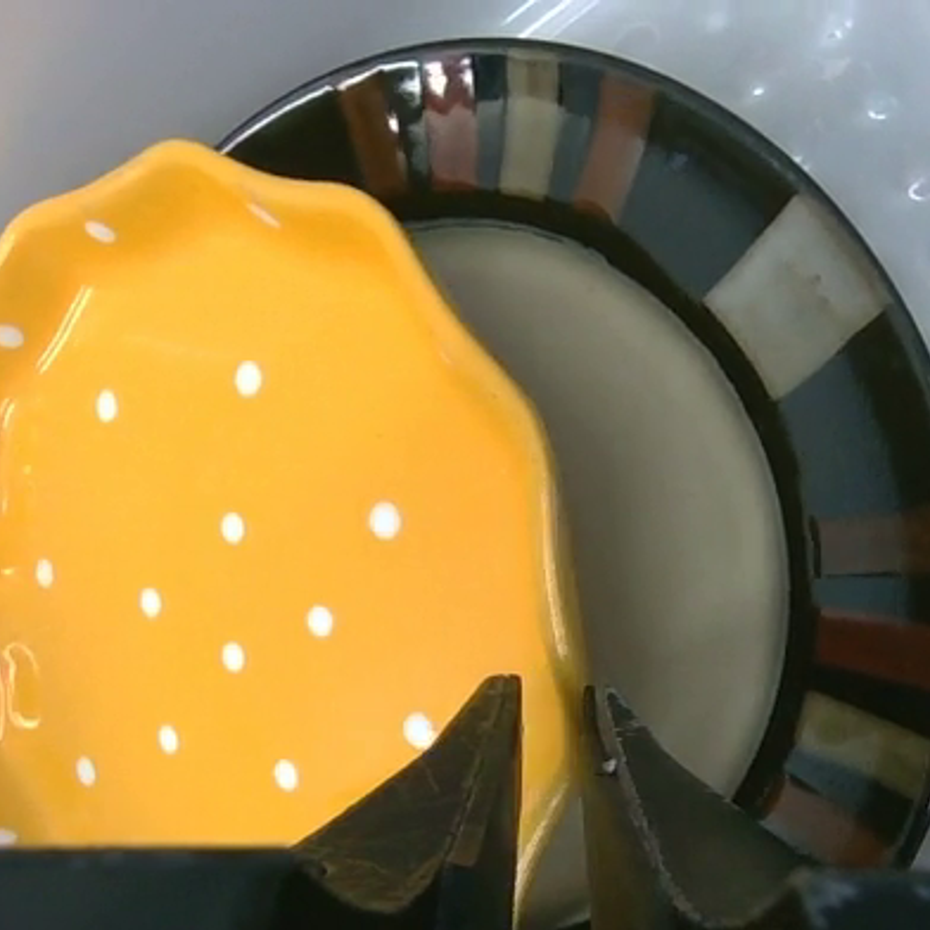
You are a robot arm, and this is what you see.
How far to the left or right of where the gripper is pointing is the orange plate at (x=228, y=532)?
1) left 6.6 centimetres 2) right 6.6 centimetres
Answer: 1
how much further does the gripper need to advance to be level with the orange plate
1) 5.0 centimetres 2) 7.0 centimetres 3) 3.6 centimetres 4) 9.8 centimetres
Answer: 1
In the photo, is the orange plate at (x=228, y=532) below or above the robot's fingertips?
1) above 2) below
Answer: 1
